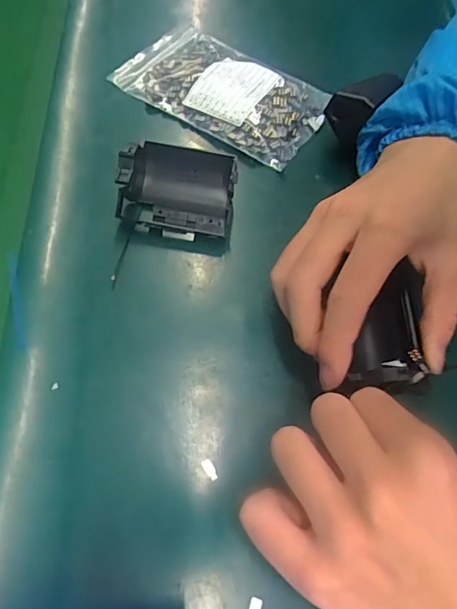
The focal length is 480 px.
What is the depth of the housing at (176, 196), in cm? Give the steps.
Edge pixels: (115, 181), (237, 181)
Actual size ≈ 7.7 cm
Size in the image = 237 - 115 = 122 px
Depth = focal length × actual size / size in the image = 480 × 7.7 / 122 = 30.3 cm
